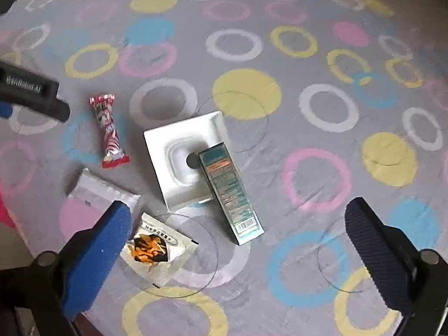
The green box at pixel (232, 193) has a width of 3 centimetres.
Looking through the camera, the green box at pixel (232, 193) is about 30 centimetres away.
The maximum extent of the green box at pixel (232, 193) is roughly 12 centimetres.
